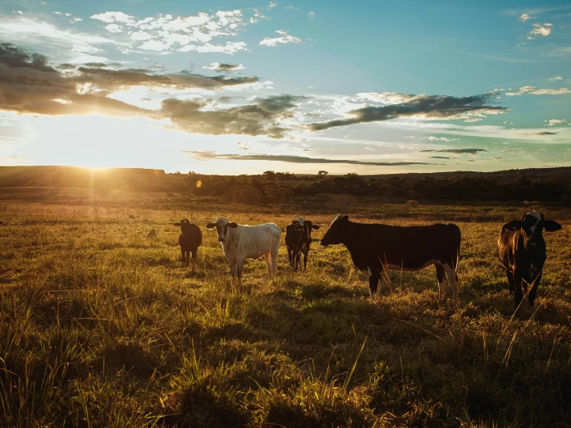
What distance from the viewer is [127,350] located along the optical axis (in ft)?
16.5

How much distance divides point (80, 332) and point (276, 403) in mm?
3356

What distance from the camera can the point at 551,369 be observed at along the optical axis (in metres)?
4.32

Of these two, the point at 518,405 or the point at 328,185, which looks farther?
the point at 328,185

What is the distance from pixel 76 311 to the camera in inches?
265

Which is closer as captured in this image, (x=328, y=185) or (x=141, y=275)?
(x=141, y=275)

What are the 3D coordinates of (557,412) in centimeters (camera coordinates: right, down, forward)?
(278, 203, 378)

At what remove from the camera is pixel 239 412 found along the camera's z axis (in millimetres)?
3842

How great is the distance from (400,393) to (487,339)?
6.30 feet

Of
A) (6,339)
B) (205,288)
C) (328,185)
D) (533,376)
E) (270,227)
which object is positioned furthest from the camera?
(328,185)

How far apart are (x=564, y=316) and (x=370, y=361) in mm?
3993

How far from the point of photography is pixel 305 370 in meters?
4.87

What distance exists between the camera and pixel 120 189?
80.5 metres

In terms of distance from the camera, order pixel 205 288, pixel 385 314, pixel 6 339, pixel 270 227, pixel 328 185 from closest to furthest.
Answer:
pixel 6 339, pixel 385 314, pixel 205 288, pixel 270 227, pixel 328 185

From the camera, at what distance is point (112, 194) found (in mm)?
65217

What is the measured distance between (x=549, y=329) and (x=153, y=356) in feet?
19.2

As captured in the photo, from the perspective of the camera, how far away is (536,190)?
203 ft

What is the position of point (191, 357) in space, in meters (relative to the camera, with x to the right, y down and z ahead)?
(-1.18, 1.81, 4.81)

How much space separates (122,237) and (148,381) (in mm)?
15161

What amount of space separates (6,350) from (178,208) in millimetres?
39458

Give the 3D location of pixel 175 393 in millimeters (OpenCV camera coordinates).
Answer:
(-1152, 1891, 4030)

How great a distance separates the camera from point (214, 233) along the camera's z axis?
67.0ft

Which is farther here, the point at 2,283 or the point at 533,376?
the point at 2,283
